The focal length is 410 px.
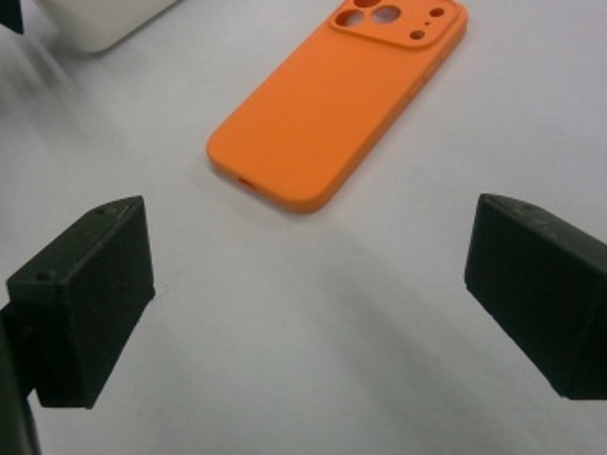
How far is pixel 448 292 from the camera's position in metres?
0.159

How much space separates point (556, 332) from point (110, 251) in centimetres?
8.6

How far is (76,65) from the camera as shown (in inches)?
11.86

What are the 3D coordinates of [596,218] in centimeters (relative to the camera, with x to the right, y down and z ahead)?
(11.2, -0.3, 16.3)

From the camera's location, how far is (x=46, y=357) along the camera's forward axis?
0.067 meters

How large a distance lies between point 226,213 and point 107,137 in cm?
11.1

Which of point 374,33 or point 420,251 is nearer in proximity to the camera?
point 420,251

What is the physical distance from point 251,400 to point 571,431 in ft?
0.338

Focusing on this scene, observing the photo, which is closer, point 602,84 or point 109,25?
point 602,84

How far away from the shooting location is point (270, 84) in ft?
0.742

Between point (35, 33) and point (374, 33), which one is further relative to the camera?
point (35, 33)

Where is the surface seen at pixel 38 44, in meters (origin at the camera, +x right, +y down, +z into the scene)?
(-0.222, -0.154, 0.331)

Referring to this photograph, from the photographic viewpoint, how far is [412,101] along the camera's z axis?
21.4 centimetres

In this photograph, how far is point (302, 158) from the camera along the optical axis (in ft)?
0.635

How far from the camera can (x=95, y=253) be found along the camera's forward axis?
0.073 m

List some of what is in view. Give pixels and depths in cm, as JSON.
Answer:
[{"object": "case", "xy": [340, 93], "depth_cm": 21.1}]

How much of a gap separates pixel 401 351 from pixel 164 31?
28.0 cm

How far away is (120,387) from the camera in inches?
6.45
